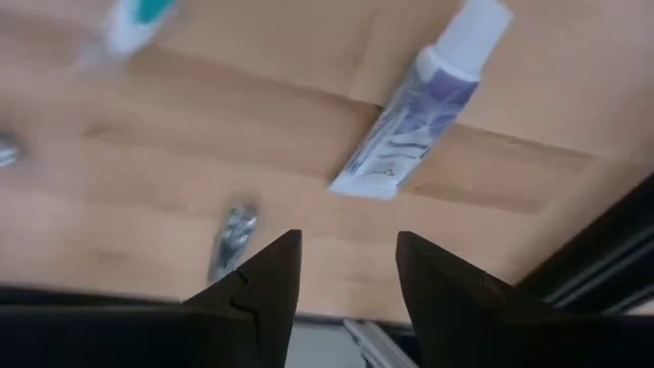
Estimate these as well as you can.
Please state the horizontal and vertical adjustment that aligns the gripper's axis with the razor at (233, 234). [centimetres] Move 6.2 cm left and 3.6 cm down.
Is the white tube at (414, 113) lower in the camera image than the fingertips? No.
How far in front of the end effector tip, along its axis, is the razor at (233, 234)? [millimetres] That'd be 71 mm.
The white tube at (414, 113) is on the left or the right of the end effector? The answer is right.
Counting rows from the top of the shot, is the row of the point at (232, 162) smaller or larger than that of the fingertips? The row number is smaller for the point at (232, 162).
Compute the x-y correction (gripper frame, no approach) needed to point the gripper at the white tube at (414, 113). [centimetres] It's 2.5 cm right and 3.6 cm up.
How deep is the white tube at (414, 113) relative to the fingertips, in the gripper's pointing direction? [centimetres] About 3.7 cm along the axis.
